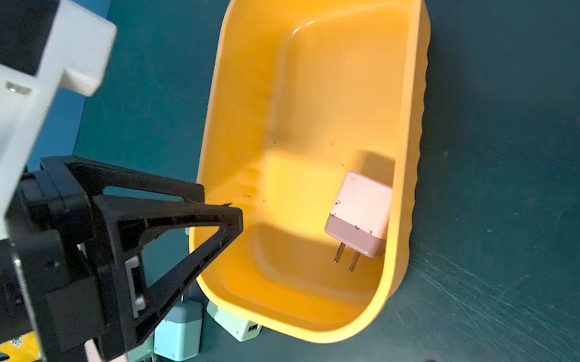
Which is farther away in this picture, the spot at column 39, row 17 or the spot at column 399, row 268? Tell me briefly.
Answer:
Looks like the spot at column 399, row 268.
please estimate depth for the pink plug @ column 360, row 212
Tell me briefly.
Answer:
Close to 227 millimeters.
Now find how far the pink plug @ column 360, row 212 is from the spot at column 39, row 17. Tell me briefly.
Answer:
Estimated: 183 millimeters.
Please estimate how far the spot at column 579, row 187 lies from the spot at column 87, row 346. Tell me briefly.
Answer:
Estimated: 256 millimeters.
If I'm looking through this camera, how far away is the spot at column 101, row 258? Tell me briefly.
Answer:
140 millimeters, roughly.
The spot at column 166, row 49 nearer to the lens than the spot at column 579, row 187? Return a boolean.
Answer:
false
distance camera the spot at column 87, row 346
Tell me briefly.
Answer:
139 millimeters from the camera.
